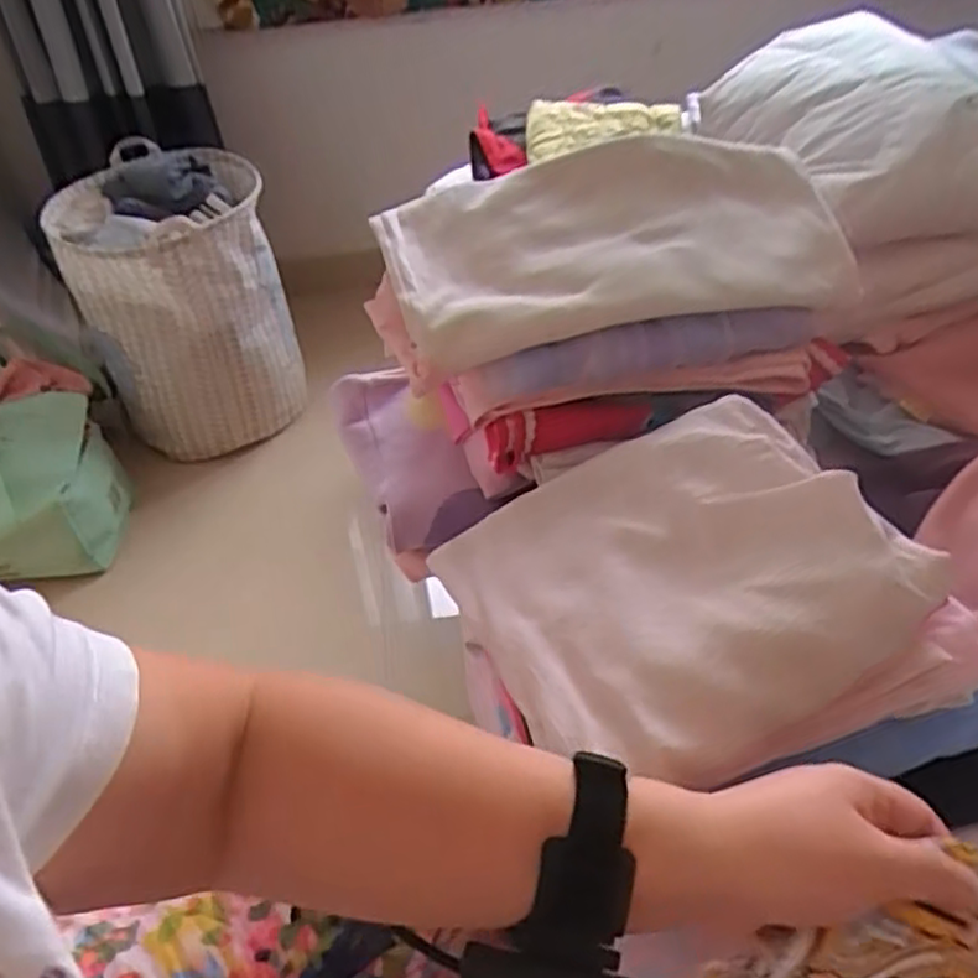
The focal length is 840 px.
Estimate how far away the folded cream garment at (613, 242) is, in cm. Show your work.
Edges: (390, 284), (826, 203)
True span ≈ 34.4 cm
Span in pixels = sqrt((826 - 390)^2 + (284 - 203)^2) = 443 px
Depth = focal length * true span / span in pixels = 840 * 34.4 / 443 = 65.2 cm
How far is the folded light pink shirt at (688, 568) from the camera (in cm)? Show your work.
Edges: (534, 744), (887, 522)
True span ≈ 24.8 cm
Span in pixels = sqrt((887 - 534)^2 + (744 - 522)^2) = 417 px
Depth = focal length * true span / span in pixels = 840 * 24.8 / 417 = 50.0 cm
